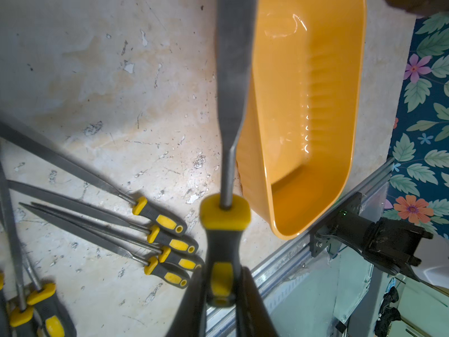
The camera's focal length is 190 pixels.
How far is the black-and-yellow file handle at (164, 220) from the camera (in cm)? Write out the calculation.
Actual span ~ 5.8 cm
Edge pixels: (136, 204), (184, 233)
Span in the image = sqrt((184 - 136)**2 + (233 - 204)**2) = 56 px
Distance = focal length * actual span / span in the image = 190 * 5.8 / 56 = 19.7 cm
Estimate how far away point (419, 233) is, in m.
0.320
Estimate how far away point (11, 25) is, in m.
0.114
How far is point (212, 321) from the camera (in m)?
0.061
